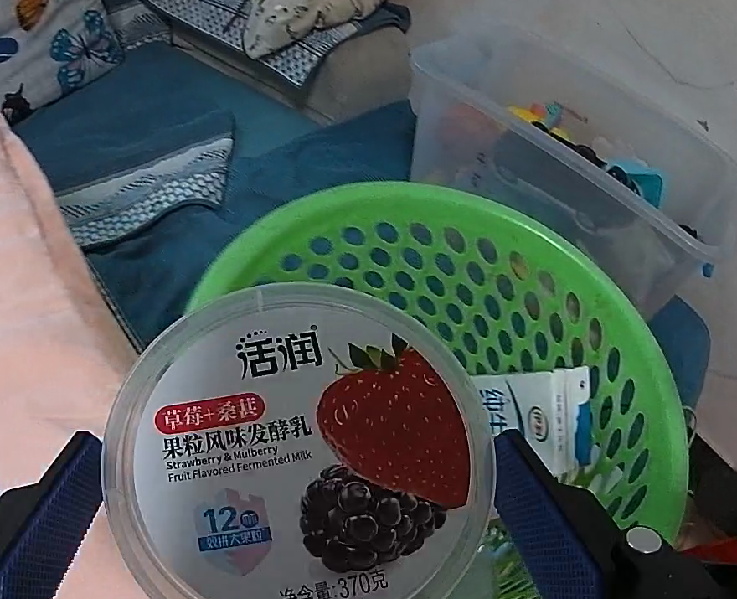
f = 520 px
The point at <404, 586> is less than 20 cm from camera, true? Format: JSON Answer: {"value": true}
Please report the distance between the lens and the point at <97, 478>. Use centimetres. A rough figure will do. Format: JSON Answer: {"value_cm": 10}
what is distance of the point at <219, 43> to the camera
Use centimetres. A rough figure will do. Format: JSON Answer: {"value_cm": 93}
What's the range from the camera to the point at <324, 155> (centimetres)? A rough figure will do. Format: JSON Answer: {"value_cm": 81}
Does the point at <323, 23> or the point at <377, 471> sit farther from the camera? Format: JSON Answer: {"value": "point at <323, 23>"}
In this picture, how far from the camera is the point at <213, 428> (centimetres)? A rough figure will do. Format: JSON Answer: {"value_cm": 10}
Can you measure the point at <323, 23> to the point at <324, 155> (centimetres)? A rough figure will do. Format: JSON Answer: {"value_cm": 23}
